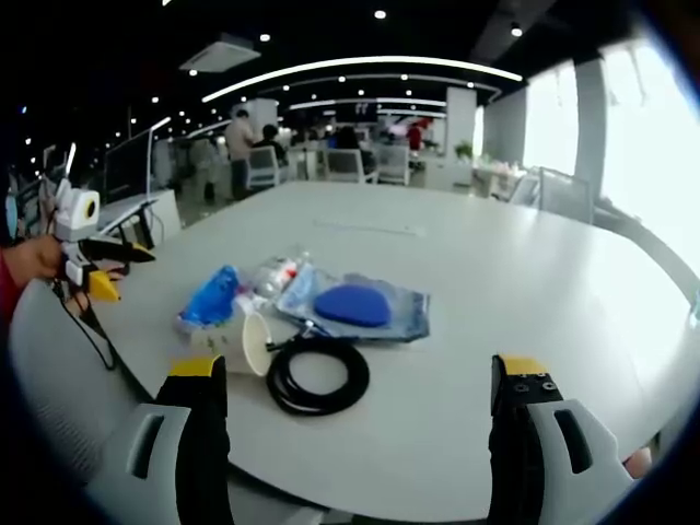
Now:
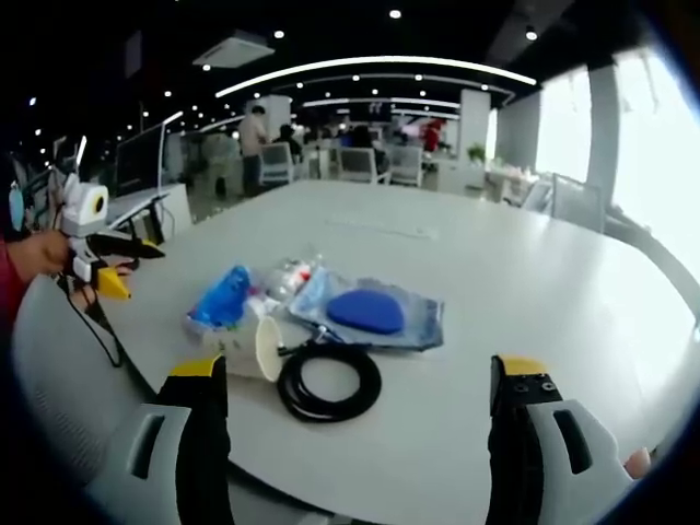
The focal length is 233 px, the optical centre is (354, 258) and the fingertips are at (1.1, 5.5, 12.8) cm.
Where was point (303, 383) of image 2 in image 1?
[292, 377]
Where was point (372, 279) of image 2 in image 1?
[358, 274]
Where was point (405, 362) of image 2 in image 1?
[392, 353]
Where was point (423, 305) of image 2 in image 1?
[410, 298]
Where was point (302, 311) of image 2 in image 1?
[289, 307]
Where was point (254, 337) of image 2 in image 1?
[241, 332]
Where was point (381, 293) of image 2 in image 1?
[367, 288]
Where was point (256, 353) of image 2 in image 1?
[244, 349]
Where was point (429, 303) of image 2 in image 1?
[415, 296]
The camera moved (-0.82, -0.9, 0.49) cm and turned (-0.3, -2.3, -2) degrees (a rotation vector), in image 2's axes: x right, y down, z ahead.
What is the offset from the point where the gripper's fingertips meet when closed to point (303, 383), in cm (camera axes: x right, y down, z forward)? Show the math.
In image 1: (292, 377)
Lens distortion: too large to triangulate
Depth ≈ 22.1 cm
Right of the camera ≈ -5.5 cm
Down from the camera ≈ 13.5 cm
Offset = (right, down, depth) - fingertips = (-5.5, 13.5, 22.1) - (1.1, 5.5, 12.8) = (-6.6, 8.0, 9.3) cm
Would closing now pinch that exact spot? no
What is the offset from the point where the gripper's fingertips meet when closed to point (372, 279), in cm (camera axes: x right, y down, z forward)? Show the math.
In image 1: (358, 274)
Lens distortion: small
With the camera's turn undone = (358, 274) rotated by (0.3, 2.3, 2) degrees = (367, 273)
Parallax in y = 273 - 279 = -6 px, too small to triangulate
Depth ≈ 38.2 cm
Right of the camera = (x - centre x) × depth / focal length = (372 - 354) × 38.2 / 233 = 3.0 cm
Down from the camera = (y - centre y) × depth / focal length = (279 - 258) × 38.2 / 233 = 3.4 cm
Offset = (right, down, depth) - fingertips = (3.0, 3.4, 38.2) - (1.1, 5.5, 12.8) = (1.9, -2.1, 25.4) cm
Would closing now pinch that exact spot? no
